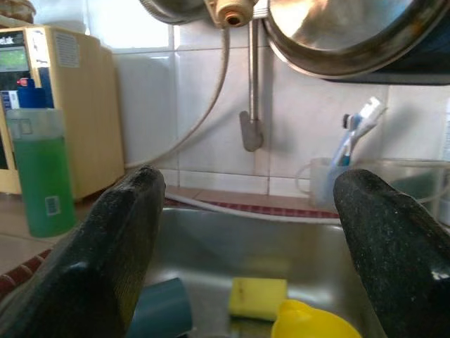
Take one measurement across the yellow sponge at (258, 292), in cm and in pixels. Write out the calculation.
Actual span ~ 6.4 cm
Endpoints: (256, 318), (260, 278)
Apparent span = sqrt((260 - 256)**2 + (318 - 278)**2) = 40 px
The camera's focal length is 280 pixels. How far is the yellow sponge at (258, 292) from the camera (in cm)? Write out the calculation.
Distance from the camera = focal length * actual span / apparent span = 280 * 6.4 / 40 = 44.8 cm
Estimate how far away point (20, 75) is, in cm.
42.8
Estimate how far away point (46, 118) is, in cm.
35.9
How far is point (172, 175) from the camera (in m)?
0.593
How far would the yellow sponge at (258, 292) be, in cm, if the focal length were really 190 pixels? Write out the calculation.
Distance from the camera = focal length * actual span / apparent span = 190 * 6.4 / 40 = 30.4 cm
